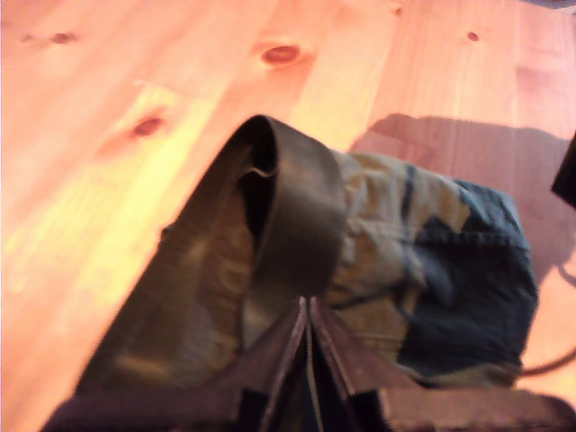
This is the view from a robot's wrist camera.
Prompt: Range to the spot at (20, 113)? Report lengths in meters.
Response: 0.233 meters

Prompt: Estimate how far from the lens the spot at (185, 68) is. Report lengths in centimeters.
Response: 26.6 centimeters

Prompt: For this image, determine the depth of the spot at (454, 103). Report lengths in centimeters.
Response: 27.1 centimeters

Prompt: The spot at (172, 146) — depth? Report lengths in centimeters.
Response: 23.2 centimeters

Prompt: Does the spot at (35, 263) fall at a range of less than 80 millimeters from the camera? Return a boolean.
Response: false

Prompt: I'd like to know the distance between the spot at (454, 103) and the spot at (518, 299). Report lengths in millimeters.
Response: 142 millimeters

